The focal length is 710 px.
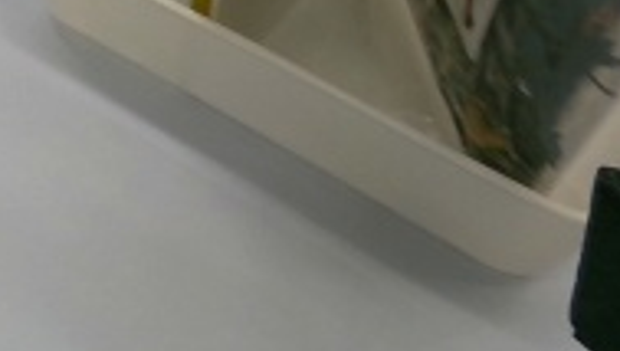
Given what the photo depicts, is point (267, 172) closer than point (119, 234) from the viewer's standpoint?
No

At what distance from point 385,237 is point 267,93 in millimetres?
64

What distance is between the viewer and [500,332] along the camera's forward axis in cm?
23.6

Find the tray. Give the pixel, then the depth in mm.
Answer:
[280, 86], 220 mm

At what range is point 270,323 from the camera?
220mm

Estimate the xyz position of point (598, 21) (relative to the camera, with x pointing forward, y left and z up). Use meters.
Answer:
(0.161, -0.060, 0.033)

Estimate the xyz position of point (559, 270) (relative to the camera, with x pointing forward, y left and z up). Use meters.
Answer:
(0.255, -0.082, -0.032)

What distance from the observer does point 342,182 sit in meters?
0.246

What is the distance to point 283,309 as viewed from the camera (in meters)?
0.223

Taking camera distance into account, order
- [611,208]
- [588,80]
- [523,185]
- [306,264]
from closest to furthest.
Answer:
[611,208] < [588,80] < [523,185] < [306,264]

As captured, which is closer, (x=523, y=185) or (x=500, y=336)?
(x=523, y=185)

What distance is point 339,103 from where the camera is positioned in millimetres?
213

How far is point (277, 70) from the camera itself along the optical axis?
21.6cm

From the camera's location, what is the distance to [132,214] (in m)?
0.230

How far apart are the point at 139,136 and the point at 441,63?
0.346 ft

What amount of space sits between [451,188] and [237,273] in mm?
70

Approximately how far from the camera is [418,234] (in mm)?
250

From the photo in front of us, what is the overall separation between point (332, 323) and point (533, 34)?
4.04 inches
